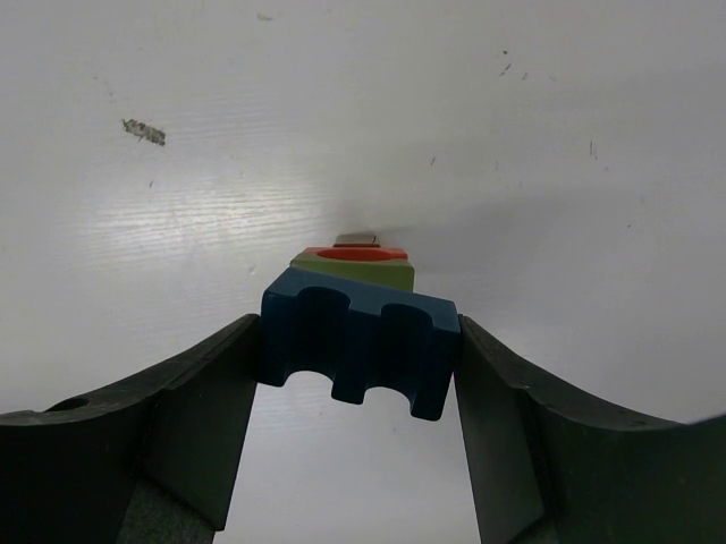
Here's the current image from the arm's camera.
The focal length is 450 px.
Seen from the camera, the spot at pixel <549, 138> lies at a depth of 32.2cm.
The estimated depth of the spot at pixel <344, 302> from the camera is 13.6cm.
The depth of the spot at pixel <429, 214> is 32.8cm.
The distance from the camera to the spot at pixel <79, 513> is 6.2cm.
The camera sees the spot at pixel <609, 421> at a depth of 6.4cm.
